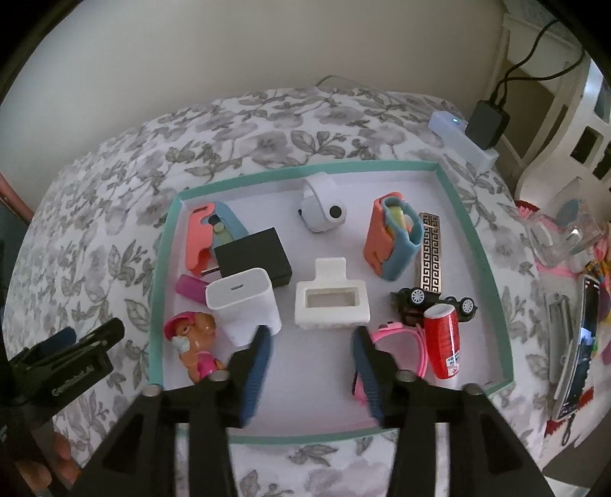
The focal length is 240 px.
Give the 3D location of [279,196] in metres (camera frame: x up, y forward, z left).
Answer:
(0.077, 0.237, 0.031)

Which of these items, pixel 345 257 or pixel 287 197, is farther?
pixel 287 197

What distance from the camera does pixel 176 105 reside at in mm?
389

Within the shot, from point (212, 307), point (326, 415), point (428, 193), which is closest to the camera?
point (212, 307)

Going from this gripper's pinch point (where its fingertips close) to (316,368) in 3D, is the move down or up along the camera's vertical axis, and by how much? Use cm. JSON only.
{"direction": "down", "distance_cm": 3.9}

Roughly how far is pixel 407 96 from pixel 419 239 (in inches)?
15.50

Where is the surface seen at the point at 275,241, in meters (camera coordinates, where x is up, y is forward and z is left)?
(0.022, 0.179, 0.026)

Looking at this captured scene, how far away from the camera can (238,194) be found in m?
0.23

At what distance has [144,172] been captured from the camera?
0.964 ft

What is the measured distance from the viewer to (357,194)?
23.2 centimetres

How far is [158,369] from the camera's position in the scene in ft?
0.51

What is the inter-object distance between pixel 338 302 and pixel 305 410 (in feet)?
0.29

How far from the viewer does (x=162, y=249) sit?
0.639 feet

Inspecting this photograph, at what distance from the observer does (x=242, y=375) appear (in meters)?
0.08

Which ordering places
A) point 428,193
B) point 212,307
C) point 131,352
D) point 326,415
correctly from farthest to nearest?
point 428,193 > point 131,352 > point 326,415 > point 212,307

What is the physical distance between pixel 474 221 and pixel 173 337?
31.4 cm

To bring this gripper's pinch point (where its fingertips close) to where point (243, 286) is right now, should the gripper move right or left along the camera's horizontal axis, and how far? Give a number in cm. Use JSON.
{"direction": "left", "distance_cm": 4.2}

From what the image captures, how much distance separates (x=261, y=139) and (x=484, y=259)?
12.02 inches

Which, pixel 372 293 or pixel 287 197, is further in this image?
pixel 287 197

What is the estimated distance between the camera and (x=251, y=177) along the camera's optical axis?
22.2 cm

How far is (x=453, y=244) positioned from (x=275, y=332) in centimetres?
18.8

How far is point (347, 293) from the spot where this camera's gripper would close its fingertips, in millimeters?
54

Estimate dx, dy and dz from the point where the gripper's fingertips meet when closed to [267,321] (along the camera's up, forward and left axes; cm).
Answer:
(0.2, 2.4, 2.9)

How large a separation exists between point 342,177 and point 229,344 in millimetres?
194

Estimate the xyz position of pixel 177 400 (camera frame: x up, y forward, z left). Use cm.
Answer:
(-4.4, 6.2, 4.5)

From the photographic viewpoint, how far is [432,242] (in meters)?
0.19
